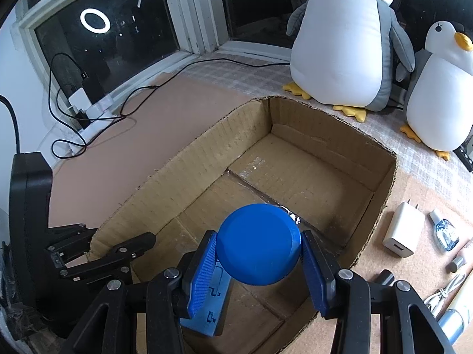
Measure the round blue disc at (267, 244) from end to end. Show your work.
True span ≈ 4.5 cm
Endpoints: (216, 244), (300, 244)
Span in pixels = 300 - 216 = 84 px
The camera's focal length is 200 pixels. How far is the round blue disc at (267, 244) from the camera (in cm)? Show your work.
Distance = focal length * true span / span in pixels = 200 * 4.5 / 84 = 10.7 cm
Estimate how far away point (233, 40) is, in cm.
48.5
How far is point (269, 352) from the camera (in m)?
0.097
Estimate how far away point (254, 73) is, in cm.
38.7
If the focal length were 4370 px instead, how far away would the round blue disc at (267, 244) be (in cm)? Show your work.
Distance = focal length * true span / span in pixels = 4370 * 4.5 / 84 = 234.1 cm
